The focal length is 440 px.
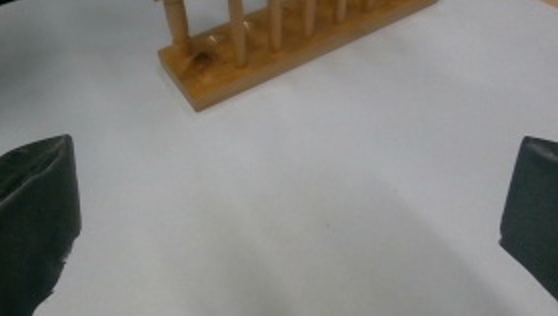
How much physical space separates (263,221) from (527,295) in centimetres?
13.5

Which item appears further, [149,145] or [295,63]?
[295,63]

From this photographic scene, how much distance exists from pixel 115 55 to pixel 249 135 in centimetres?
15.0

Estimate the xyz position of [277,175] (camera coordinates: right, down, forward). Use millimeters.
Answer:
(-2, 10, 272)

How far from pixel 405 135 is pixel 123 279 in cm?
19.2

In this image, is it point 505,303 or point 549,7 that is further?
point 549,7

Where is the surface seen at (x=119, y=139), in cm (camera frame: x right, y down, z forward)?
(-11.1, -1.3, 29.3)

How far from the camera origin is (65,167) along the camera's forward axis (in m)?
0.08

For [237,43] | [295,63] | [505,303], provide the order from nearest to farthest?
[505,303], [237,43], [295,63]

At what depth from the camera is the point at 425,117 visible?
0.983ft

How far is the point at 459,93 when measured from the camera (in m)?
0.31

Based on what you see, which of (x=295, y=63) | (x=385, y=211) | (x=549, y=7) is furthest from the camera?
(x=549, y=7)

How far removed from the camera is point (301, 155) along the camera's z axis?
0.923ft

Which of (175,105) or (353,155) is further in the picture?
(175,105)

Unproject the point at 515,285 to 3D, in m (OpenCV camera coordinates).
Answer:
(0.116, 0.062, 0.227)

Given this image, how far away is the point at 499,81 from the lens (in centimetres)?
32.0

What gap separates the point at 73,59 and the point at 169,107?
0.368 feet

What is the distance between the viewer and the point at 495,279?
229 millimetres

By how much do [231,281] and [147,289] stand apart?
0.04 metres

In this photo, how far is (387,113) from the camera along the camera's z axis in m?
0.30

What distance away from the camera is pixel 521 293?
225mm

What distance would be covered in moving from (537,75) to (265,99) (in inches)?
7.74

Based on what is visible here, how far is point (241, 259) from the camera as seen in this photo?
9.34 inches
